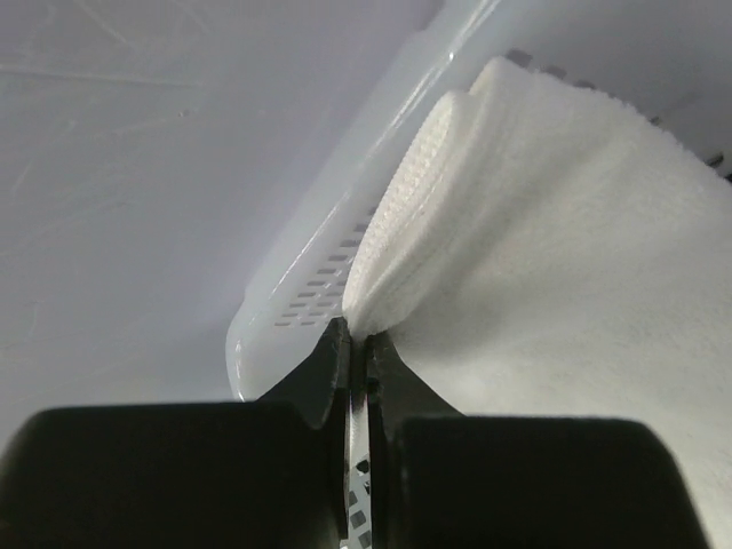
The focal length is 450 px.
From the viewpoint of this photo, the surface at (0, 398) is 19 centimetres away.
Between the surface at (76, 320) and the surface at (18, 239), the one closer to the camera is the surface at (18, 239).
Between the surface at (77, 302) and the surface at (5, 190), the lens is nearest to the surface at (5, 190).
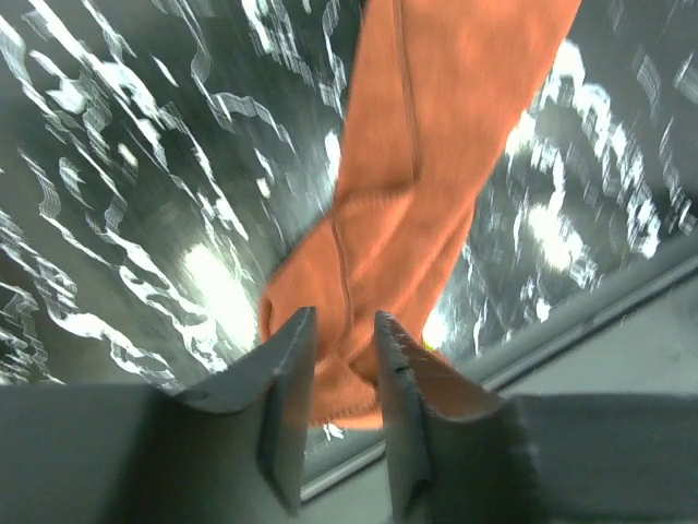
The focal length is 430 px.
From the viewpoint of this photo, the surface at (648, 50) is 31 centimetres away.
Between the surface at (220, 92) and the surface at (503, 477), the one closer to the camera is the surface at (503, 477).
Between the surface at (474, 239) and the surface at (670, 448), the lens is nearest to the surface at (670, 448).
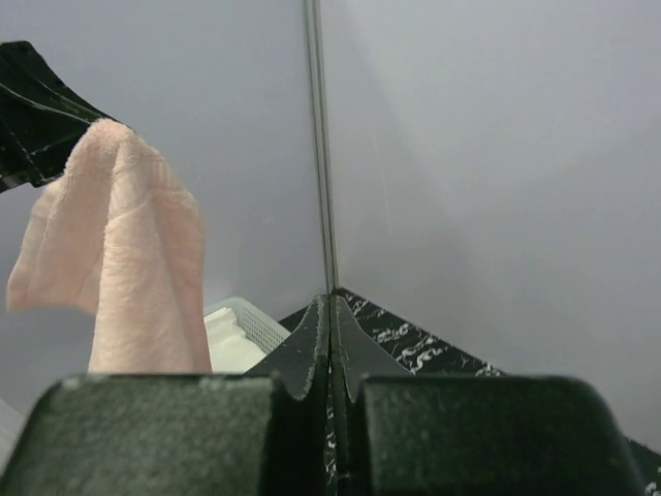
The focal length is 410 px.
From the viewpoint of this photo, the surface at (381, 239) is 105 centimetres away.
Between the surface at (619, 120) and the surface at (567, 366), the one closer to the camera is the surface at (619, 120).
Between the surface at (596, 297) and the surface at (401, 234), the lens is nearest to the surface at (596, 297).
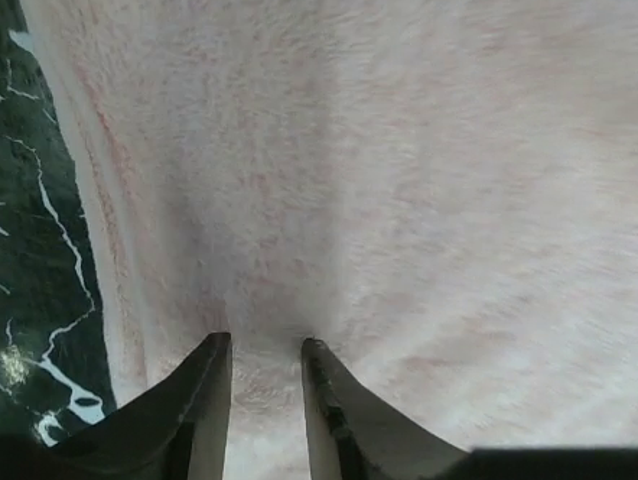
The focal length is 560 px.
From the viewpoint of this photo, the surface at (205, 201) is 13 centimetres away.
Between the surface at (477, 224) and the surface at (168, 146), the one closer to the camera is the surface at (168, 146).
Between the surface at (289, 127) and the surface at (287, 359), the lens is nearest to the surface at (289, 127).
